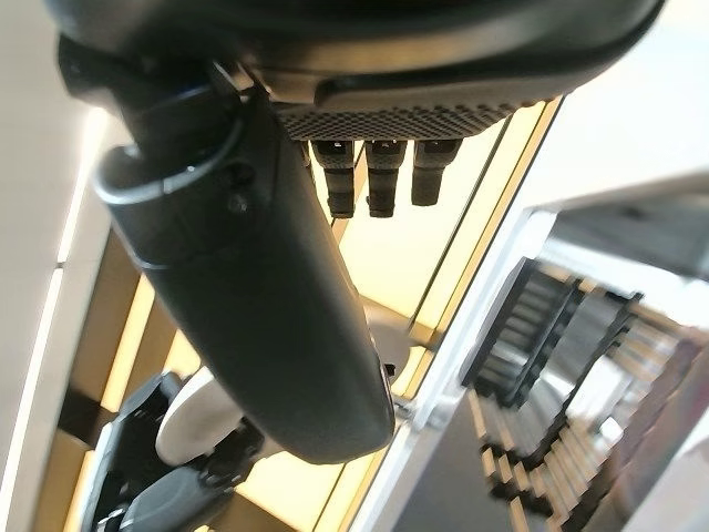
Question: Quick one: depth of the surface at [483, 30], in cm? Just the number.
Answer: 4.2

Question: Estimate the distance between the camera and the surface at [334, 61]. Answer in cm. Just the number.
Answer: 4.7

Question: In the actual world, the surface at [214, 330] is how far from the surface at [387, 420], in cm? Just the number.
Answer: 5.8

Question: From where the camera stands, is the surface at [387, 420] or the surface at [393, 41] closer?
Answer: surface at [393, 41]

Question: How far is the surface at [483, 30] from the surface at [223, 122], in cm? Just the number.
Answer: 3.7

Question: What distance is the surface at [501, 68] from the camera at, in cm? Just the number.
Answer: 5.1

